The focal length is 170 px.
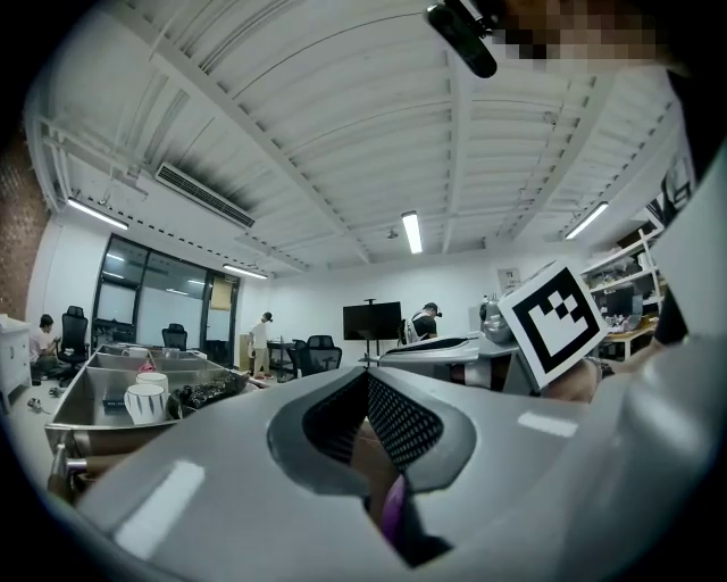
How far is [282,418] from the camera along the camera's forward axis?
5.1 cm

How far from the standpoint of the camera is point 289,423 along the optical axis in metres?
0.049

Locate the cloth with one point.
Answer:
(391, 513)

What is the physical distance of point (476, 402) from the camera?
2.25 inches
